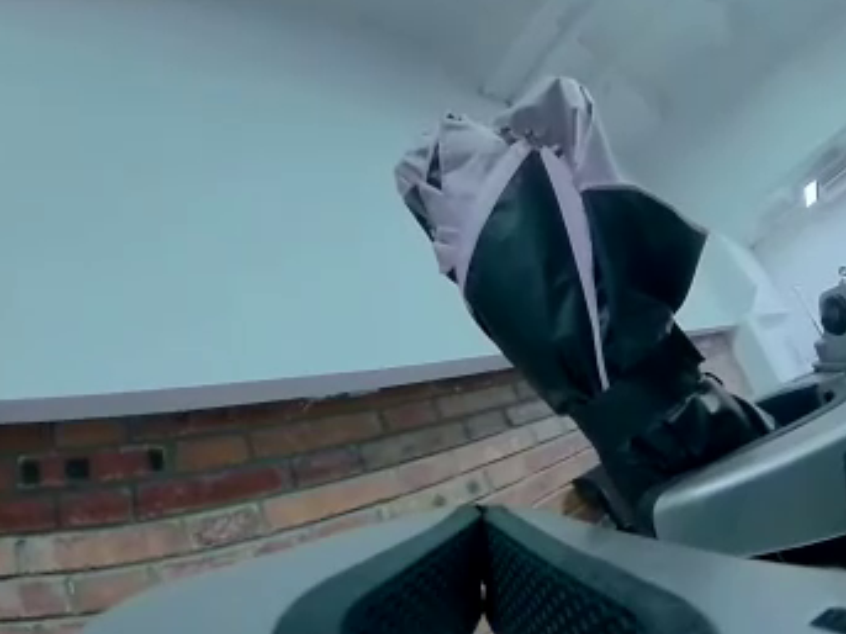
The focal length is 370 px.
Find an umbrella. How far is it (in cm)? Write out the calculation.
Position in the image: (568, 262)
Opposite edges: (506, 355), (684, 218)
Span in the image = √((684 - 506)² + (355 - 218)²) = 225 px
Actual span ≈ 7.8 cm
Depth = focal length · actual span / span in the image = 370 · 7.8 / 225 = 12.8 cm
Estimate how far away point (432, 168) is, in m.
0.137
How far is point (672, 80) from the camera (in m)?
2.391
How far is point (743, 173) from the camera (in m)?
2.418
